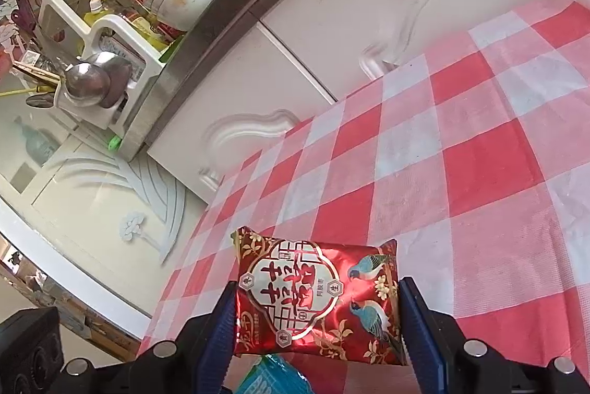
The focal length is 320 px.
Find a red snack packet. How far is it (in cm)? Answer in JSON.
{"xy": [305, 296], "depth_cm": 10.9}
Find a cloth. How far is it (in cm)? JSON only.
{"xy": [555, 187], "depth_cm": 12.0}
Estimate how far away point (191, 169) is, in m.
0.593
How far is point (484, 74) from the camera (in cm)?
21.0
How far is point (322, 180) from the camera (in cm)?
28.6
